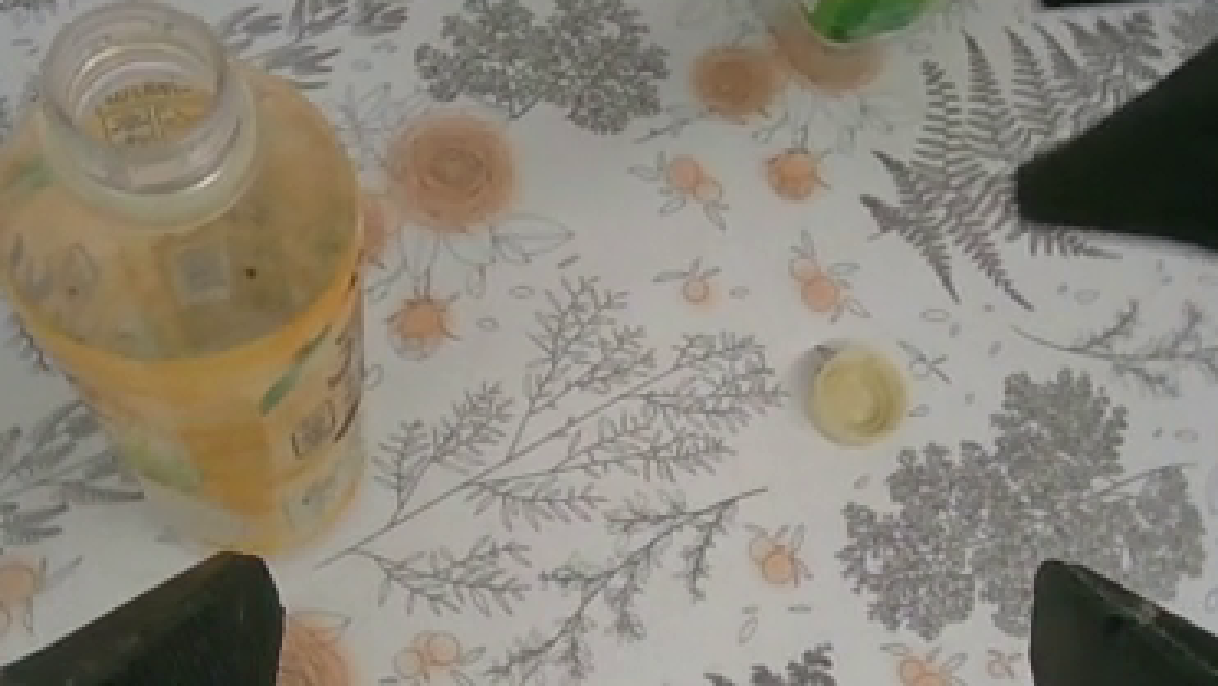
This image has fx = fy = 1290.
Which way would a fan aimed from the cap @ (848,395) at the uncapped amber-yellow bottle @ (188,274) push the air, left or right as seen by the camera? left
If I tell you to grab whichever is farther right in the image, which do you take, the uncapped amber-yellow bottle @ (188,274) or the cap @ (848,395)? the cap
